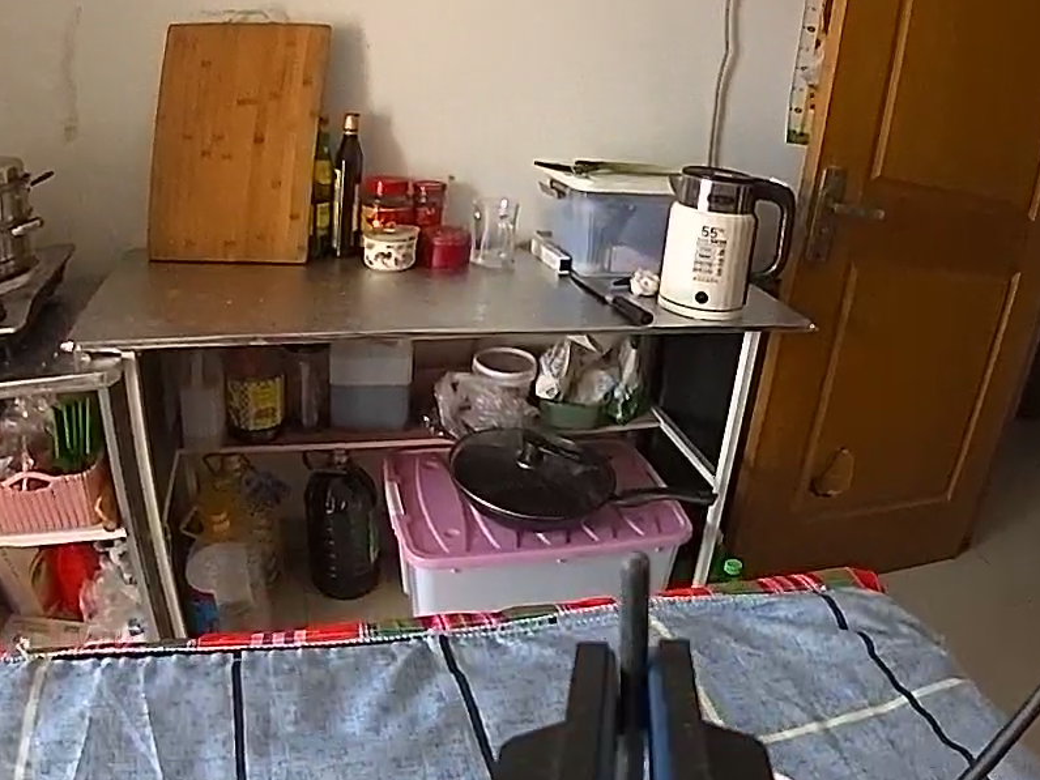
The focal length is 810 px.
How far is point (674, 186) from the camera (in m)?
1.281
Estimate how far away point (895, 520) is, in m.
1.921
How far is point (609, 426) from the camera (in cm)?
165.9
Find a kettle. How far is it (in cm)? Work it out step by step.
Location: (714, 222)
Edges: (721, 317), (736, 172)
Size in pixels = sqrt((736 - 721)**2 + (317 - 172)**2) = 146 px
Actual size ~ 24.2 cm
Depth = focal length * actual size / size in pixels = 810 * 24.2 / 146 = 134.3 cm
